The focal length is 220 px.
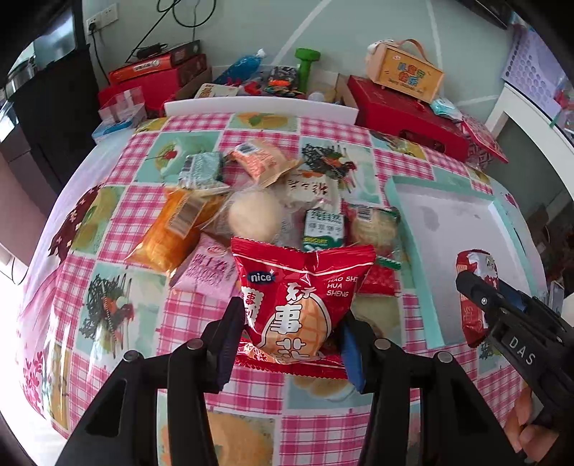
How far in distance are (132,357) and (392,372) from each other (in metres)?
0.10

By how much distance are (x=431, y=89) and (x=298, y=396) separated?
763 millimetres

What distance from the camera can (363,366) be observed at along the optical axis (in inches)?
2.69

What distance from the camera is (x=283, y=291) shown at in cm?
9.7

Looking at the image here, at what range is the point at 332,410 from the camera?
0.15 metres

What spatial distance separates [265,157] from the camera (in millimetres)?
238

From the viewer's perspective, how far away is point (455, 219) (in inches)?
10.99

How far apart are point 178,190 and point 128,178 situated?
152 millimetres

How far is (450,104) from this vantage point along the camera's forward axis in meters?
0.42

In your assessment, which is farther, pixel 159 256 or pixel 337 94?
pixel 337 94

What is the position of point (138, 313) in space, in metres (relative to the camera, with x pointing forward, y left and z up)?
(0.182, 0.151, -0.068)

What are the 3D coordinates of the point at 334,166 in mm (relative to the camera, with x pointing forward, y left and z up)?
(304, -71, 117)

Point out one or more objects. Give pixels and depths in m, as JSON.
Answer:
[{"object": "checked tablecloth", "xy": [108, 251], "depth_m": 0.211}, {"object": "red peanut packet", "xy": [300, 305], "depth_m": 0.096}]

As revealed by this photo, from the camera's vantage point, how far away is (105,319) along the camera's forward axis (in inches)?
6.73

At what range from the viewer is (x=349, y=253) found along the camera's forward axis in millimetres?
96

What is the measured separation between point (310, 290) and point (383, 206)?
0.772 feet

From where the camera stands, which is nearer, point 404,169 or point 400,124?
point 404,169

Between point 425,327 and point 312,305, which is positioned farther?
point 425,327
